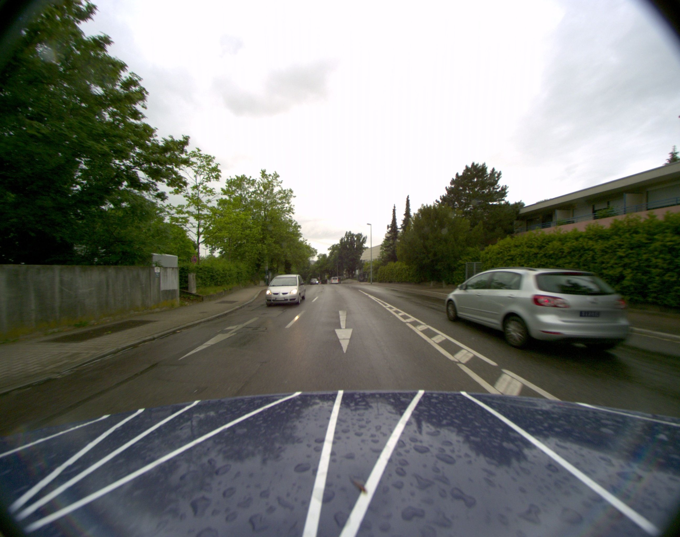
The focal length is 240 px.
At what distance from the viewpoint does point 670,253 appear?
701 centimetres

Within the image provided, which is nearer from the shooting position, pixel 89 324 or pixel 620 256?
pixel 89 324

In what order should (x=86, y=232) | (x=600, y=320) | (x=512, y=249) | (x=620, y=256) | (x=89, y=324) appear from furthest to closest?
1. (x=512, y=249)
2. (x=86, y=232)
3. (x=620, y=256)
4. (x=89, y=324)
5. (x=600, y=320)

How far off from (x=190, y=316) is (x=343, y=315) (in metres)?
6.01

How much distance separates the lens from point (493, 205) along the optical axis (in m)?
24.1

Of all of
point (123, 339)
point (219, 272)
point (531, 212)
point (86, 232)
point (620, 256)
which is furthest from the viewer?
point (531, 212)

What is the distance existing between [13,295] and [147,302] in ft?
12.2

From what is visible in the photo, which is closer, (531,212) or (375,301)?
(375,301)

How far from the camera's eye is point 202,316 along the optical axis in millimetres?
9547

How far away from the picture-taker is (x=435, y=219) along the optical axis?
2016 centimetres

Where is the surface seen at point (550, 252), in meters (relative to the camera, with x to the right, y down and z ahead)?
(9.49, -0.86, 10.85)

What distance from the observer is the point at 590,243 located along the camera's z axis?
939cm

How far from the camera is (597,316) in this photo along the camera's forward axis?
336 cm

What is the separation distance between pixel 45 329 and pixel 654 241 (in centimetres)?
1749

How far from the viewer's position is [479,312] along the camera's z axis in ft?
18.9

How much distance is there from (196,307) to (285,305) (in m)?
4.19

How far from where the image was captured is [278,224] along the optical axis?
30.6 m

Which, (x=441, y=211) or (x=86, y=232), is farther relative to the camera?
(x=441, y=211)

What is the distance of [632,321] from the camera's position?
3250 mm

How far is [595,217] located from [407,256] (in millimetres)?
13826

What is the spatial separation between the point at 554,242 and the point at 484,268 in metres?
4.94

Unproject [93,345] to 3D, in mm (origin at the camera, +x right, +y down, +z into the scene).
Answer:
(-5918, 1766, 5693)

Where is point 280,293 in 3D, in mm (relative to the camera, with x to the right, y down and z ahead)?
(-2952, 1085, 11525)
